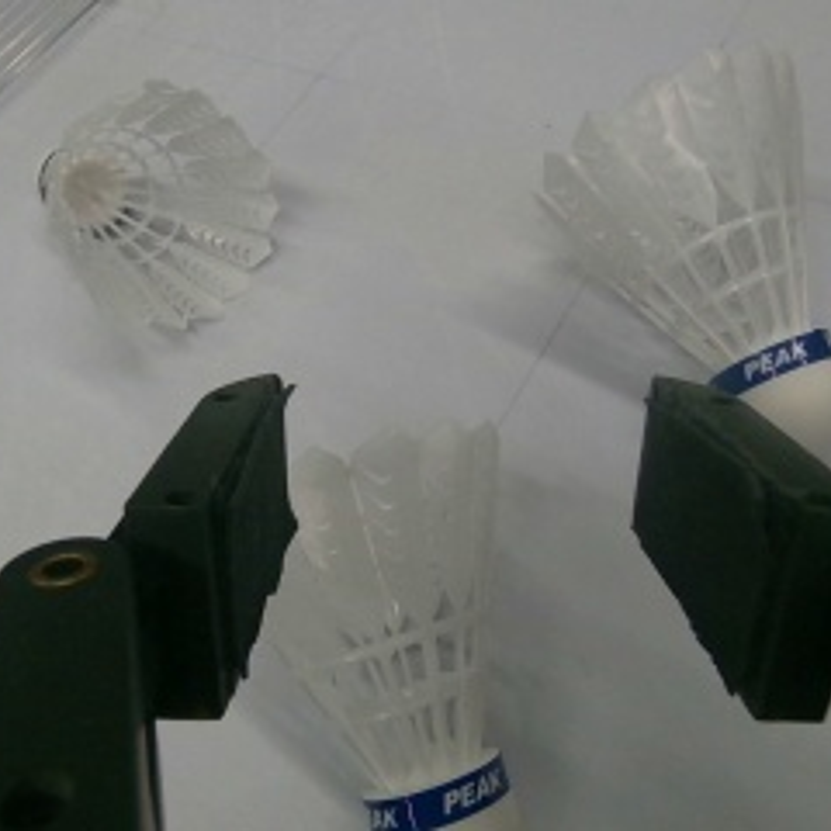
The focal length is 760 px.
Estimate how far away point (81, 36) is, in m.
0.305
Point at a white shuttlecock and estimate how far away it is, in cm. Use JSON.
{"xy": [154, 181], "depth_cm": 23.5}
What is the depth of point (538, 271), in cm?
20.3
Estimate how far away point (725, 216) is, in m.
0.149
